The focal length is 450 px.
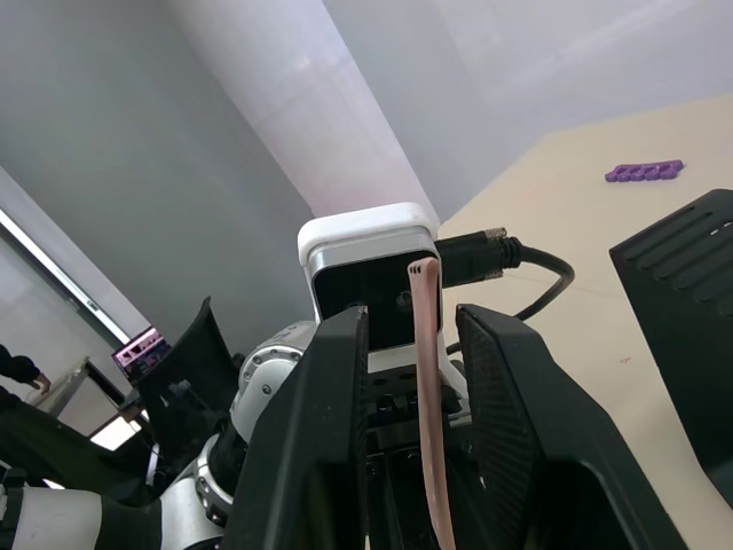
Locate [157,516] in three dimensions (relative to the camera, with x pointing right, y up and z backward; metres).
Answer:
(-0.139, -0.157, -0.294)

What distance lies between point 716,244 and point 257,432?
0.204 meters

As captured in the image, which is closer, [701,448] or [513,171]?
[701,448]

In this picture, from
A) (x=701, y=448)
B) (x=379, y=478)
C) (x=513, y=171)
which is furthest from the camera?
(x=513, y=171)

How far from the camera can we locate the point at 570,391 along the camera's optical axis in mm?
66

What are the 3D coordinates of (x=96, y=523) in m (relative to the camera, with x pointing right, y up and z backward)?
(-0.169, -0.152, -0.276)

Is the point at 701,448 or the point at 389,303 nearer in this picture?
the point at 389,303

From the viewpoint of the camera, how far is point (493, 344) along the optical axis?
0.076 metres

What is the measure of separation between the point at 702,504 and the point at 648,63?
797 mm

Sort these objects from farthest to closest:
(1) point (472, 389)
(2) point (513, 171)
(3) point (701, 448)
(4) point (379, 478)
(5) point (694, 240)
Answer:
(2) point (513, 171) > (3) point (701, 448) > (5) point (694, 240) > (4) point (379, 478) > (1) point (472, 389)

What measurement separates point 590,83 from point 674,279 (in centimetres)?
85.8

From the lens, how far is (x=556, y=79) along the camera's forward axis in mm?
935

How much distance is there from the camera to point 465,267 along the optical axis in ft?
0.521

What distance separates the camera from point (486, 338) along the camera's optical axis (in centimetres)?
8.0

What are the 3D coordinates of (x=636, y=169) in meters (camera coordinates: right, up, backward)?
(0.339, 0.136, -0.566)

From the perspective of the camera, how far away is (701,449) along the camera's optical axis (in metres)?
0.250

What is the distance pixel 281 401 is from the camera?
0.066 m

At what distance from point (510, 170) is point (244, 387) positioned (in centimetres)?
70.1

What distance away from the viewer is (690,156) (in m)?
0.527

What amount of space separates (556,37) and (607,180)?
45.2cm

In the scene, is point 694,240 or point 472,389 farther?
point 694,240

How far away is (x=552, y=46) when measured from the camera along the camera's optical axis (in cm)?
89.4
